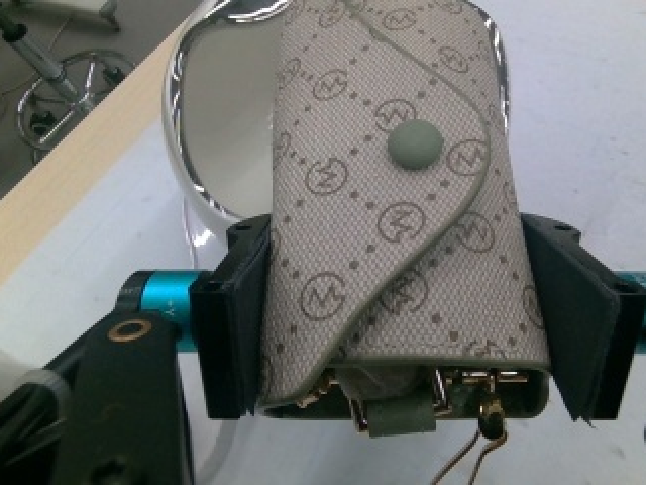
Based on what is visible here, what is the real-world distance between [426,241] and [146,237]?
21.9 cm

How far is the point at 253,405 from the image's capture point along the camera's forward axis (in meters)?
0.079

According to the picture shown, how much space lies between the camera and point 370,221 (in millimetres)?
74

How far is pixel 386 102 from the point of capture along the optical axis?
8.2cm

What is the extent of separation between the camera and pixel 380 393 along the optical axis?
7.4 centimetres

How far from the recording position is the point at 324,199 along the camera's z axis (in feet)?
0.255

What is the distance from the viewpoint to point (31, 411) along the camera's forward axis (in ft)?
0.211

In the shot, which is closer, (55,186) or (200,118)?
(200,118)

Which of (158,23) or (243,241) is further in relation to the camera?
(158,23)

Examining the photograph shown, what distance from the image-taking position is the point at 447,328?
2.71 inches

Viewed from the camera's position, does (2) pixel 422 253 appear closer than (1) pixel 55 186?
Yes

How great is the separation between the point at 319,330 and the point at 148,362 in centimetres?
2.5

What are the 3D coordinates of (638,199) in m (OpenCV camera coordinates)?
(0.166, -0.023, 0.216)

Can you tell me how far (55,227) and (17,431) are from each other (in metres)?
0.243

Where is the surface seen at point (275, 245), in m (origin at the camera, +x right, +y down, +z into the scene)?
(-0.009, 0.001, 0.082)

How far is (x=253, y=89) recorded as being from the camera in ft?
0.567
